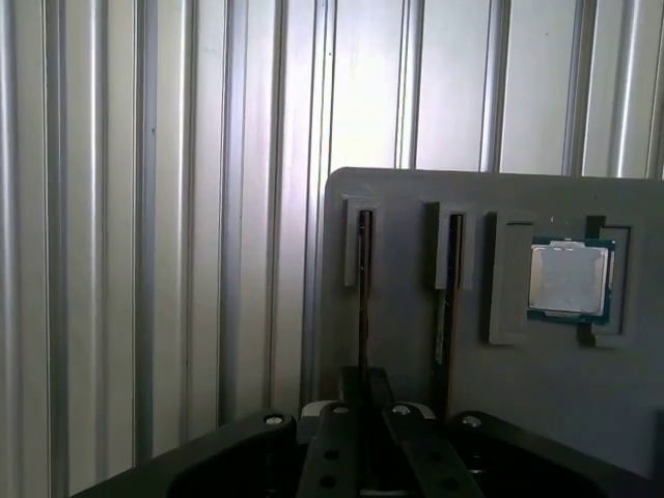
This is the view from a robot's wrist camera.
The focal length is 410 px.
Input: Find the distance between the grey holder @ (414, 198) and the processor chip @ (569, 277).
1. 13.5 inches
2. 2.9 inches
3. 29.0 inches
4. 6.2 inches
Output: 2. 2.9 inches
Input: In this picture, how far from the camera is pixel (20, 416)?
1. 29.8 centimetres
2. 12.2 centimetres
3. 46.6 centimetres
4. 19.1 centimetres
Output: 4. 19.1 centimetres
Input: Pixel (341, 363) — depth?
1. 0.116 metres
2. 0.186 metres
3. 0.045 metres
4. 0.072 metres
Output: 2. 0.186 metres
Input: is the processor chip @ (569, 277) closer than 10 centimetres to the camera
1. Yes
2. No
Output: 2. No
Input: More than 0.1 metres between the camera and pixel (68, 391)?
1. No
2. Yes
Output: 2. Yes
